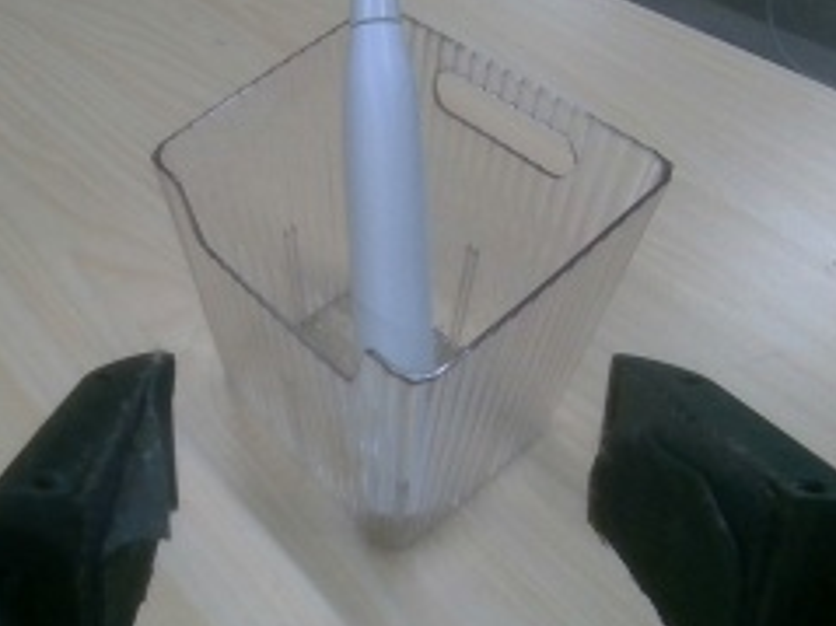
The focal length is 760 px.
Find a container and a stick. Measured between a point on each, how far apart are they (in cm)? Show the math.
Container: at (278, 232), depth ≈ 26.5 cm
Stick: at (383, 159), depth ≈ 22.2 cm
Offset in the image plane ≈ 3.6 cm
Depth offset = 26.5 - 22.2 = 4.3 cm
Straight-line distance = √(offset in the image plane² + depth offset²) = √(3.6² + 4.3²) = 5.6 cm
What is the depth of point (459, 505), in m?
0.254
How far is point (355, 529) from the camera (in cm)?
25.5
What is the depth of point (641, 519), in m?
0.087
